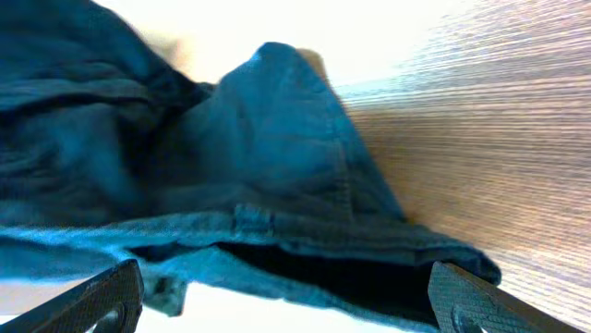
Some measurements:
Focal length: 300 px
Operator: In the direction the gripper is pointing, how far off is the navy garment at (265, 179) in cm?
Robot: 16.6
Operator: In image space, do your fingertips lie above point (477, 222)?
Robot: no
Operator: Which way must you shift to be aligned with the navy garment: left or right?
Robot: left
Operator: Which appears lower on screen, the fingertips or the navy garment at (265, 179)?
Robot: the fingertips
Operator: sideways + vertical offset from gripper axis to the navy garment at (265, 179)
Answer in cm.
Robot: left 2.5; down 5.1
